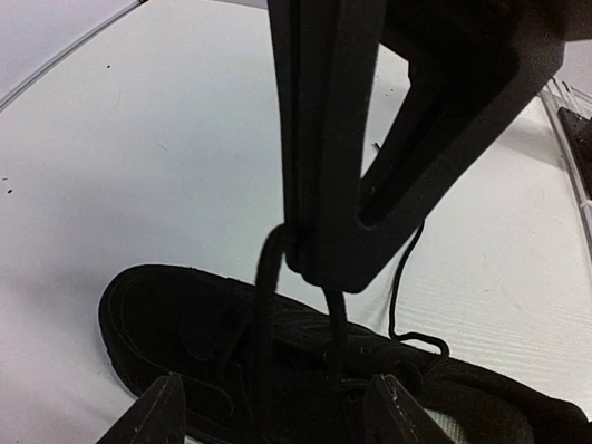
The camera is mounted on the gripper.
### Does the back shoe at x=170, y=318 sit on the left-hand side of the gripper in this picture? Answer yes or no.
Yes.

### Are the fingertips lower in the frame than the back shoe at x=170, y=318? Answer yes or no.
Yes.

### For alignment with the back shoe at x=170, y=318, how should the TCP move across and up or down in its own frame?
5.6 cm left, 4.4 cm down.

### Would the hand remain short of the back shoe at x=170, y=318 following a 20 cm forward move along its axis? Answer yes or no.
No.

